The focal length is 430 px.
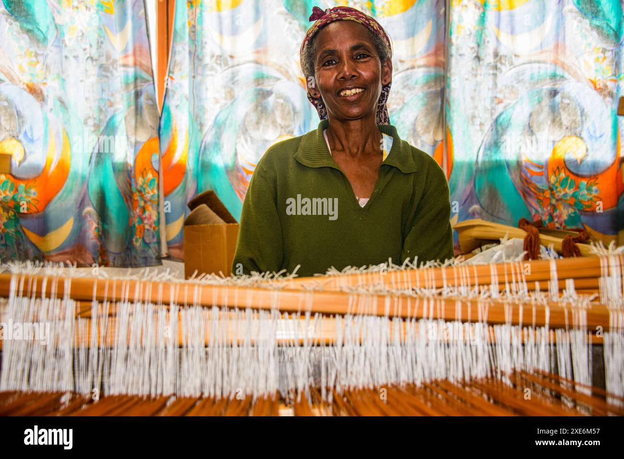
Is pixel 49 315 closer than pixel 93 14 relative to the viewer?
Yes

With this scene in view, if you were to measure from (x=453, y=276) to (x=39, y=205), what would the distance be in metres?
2.15

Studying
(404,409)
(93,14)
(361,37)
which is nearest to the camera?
(404,409)

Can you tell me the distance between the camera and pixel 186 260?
66.7 inches

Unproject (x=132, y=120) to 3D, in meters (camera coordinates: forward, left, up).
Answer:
(2.11, 0.89, 0.54)

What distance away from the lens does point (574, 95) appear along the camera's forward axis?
7.45 ft

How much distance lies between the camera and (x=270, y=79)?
224 centimetres

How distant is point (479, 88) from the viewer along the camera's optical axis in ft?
7.32

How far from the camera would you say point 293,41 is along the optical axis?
7.30 ft

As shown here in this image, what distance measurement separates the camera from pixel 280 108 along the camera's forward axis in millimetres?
2238

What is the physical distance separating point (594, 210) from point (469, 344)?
7.25ft

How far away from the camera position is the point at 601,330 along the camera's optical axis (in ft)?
1.66

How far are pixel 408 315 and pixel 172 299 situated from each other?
10.9 inches

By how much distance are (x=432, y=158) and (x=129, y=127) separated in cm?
159

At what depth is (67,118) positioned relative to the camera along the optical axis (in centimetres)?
209

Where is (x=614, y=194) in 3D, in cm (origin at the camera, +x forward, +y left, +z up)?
(226, -161, 18)

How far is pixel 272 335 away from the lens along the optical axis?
50 cm

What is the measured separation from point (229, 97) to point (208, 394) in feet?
6.39

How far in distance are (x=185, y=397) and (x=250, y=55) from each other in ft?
6.72

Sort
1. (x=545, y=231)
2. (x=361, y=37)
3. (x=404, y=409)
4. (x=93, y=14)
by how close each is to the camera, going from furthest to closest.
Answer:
(x=93, y=14) > (x=545, y=231) > (x=361, y=37) > (x=404, y=409)

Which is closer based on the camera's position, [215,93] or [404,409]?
[404,409]

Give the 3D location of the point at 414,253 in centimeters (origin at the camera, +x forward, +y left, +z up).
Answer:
(102, -25, -6)

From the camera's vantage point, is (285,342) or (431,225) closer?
(285,342)
